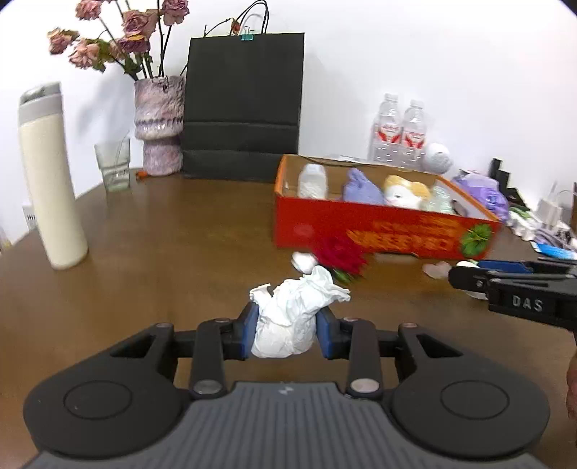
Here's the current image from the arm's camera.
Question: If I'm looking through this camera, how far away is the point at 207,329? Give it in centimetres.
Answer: 9.2 centimeters

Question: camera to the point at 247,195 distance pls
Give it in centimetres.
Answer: 49.1 centimeters

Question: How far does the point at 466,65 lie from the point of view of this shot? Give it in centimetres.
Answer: 47.5 centimeters

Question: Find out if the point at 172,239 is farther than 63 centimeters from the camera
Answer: no

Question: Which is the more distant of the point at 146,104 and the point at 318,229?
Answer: the point at 146,104

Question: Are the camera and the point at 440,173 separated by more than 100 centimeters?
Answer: no

